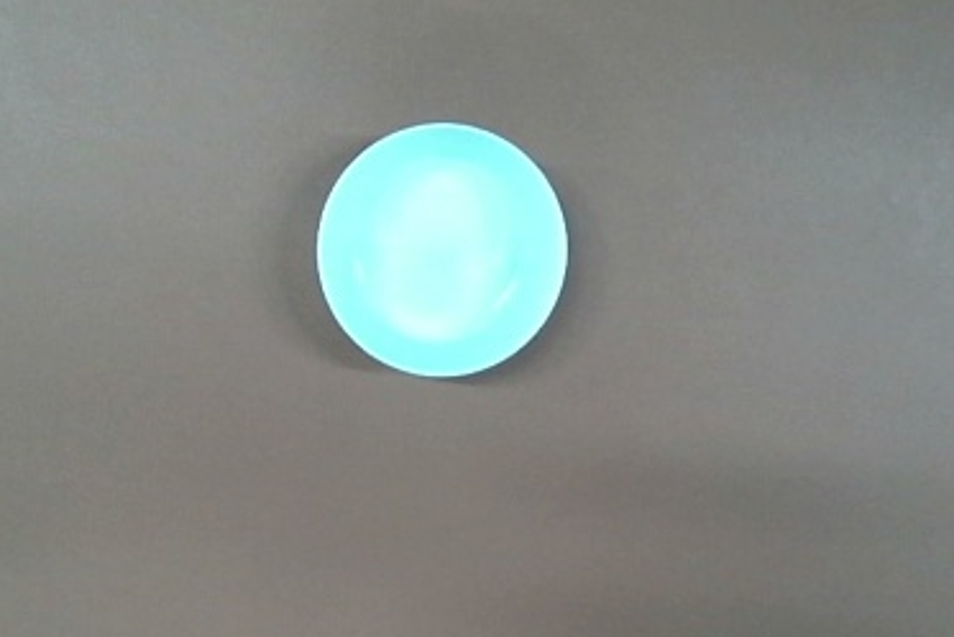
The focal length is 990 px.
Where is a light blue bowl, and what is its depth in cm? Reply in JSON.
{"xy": [441, 228], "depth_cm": 50.7}
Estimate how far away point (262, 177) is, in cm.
50.7
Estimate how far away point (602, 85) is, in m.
0.50
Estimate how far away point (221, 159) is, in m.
0.51
